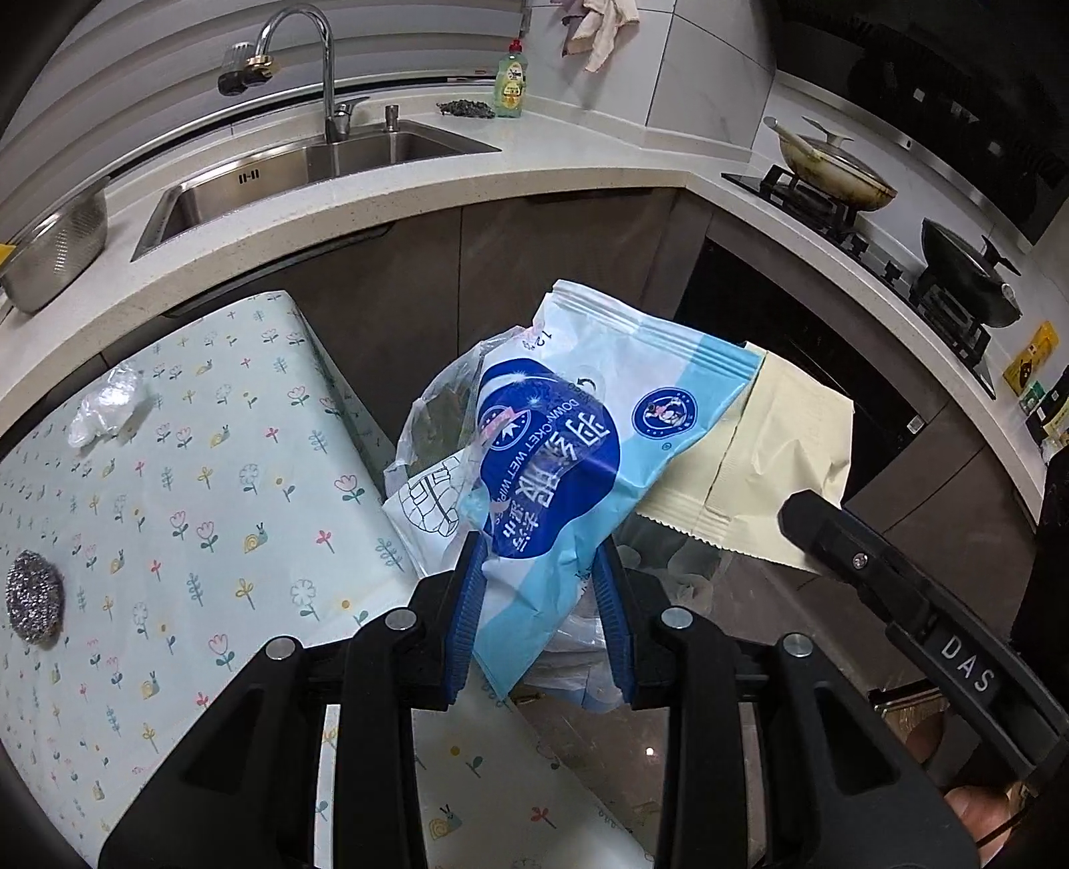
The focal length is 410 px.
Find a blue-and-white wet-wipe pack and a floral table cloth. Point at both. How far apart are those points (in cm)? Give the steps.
Blue-and-white wet-wipe pack: pixel (588, 400), depth ≈ 11.6 cm
Floral table cloth: pixel (232, 523), depth ≈ 20.9 cm
Gap across the image ≈ 22.2 cm
Depth gap = 20.9 - 11.6 = 9.3 cm
Distance = sqrt(gap across the image^2 + depth gap^2) = sqrt(22.2^2 + 9.3^2) = 24.1 cm
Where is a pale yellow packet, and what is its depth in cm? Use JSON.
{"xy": [777, 444], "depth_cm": 14.2}
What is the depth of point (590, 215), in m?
0.641
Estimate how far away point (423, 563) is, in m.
0.162
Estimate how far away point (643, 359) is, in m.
0.119
